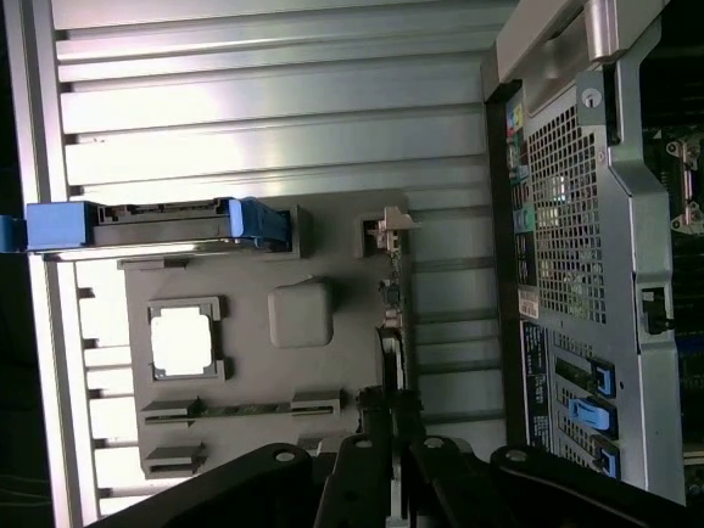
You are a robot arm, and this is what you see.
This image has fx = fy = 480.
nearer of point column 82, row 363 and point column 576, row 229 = point column 576, row 229
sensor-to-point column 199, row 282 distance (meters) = 0.367
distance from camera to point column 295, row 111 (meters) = 0.368
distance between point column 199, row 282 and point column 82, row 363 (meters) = 0.116
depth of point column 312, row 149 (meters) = 0.368
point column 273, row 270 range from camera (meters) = 0.366
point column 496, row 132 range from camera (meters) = 0.346
